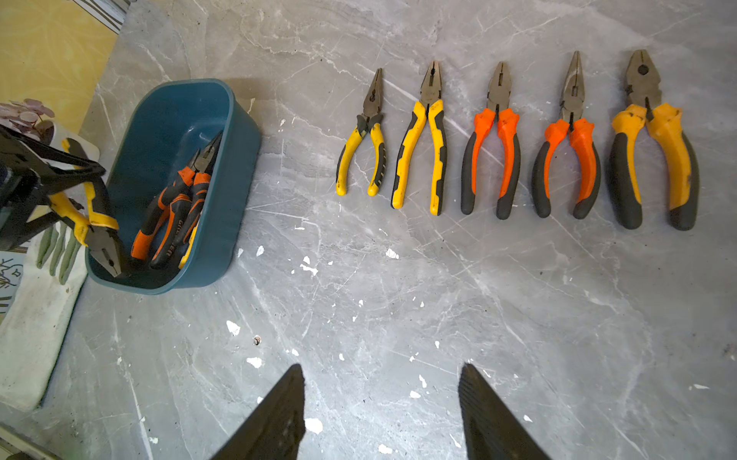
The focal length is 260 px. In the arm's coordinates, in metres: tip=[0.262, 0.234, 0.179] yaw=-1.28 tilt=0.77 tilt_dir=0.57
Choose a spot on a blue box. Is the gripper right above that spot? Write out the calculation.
Blue box: at (180, 115)
Going straight down, the gripper lands at: (422, 335)
Error right in the image ≈ -0.330 m
Error up in the image ≈ 0.268 m
Image right, in the arm's axes = (cos(yaw), sin(yaw)) = (cos(-1.28), sin(-1.28)) = (0.287, -0.958)
Image up, in the arm's axes = (-sin(yaw), cos(yaw)) = (0.958, 0.287)
Move = error right × image right + error up × image up = -0.330 × (0.287, -0.958) + 0.268 × (0.958, 0.287) = (0.162, 0.393) m
Target = tip + move = (0.262, 0.234) + (0.162, 0.393) = (0.424, 0.627) m
Distance to move = √(0.162² + 0.393²) = 0.425 m
Lined up (within 0.02 m)? 0.425 ≥ 0.02, so no
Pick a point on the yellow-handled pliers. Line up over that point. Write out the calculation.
Yellow-handled pliers: at (651, 114)
Going straight down, the gripper lands at: (422, 335)
Error right in the image ≈ 0.217 m
Error up in the image ≈ 0.189 m
Image right, in the arm's axes = (cos(yaw), sin(yaw)) = (cos(-1.28), sin(-1.28)) = (0.287, -0.958)
Image up, in the arm's axes = (-sin(yaw), cos(yaw)) = (0.958, 0.287)
Move = error right × image right + error up × image up = 0.217 × (0.287, -0.958) + 0.189 × (0.958, 0.287) = (0.243, -0.154) m
Target = tip + move = (0.262, 0.234) + (0.243, -0.154) = (0.505, 0.080) m
Distance to move = √(0.243² + (-0.154)²) = 0.288 m
Lined up before the move (within 0.02 m)? 0.288 ≥ 0.02, so no
